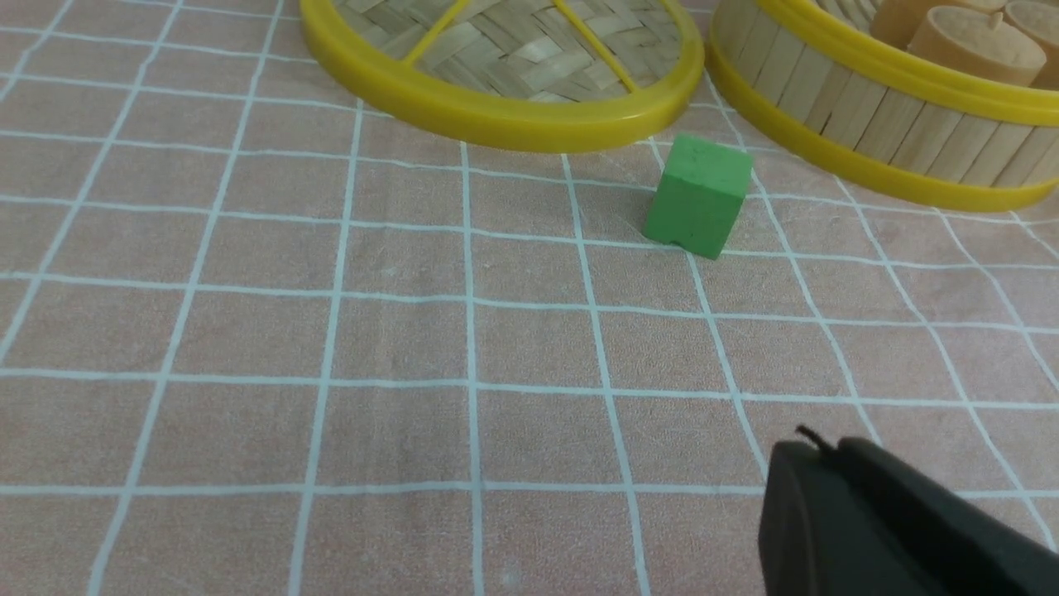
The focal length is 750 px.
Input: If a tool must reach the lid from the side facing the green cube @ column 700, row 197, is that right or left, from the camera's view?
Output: Right
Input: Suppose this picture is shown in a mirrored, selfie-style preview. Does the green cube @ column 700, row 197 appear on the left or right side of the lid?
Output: Left
